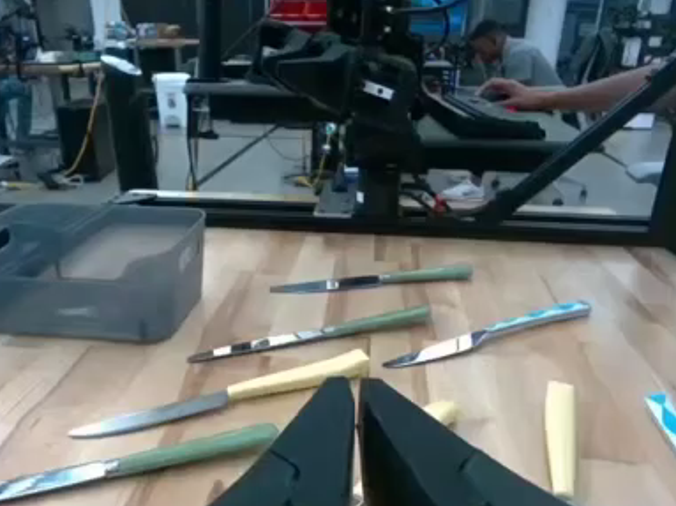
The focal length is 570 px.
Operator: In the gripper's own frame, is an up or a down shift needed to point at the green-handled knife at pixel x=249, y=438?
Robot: down
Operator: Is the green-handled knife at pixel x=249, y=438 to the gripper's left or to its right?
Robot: left
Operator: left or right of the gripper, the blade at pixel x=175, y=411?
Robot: left
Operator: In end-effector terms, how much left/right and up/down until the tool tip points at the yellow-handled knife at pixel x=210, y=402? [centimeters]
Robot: left 7.5 centimeters / down 14.7 centimeters
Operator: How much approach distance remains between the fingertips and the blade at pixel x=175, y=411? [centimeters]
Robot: around 24.5 centimeters
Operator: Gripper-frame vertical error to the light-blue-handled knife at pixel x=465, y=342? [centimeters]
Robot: down 13.9 centimeters
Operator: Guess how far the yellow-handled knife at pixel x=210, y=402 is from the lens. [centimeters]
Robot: around 39.9 centimeters
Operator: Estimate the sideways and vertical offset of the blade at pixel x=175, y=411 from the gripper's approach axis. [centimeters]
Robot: left 9.8 centimeters / down 14.9 centimeters
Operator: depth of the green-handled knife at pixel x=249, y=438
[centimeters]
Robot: around 35.5 centimeters
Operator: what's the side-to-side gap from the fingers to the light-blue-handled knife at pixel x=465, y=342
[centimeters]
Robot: right 12.3 centimeters
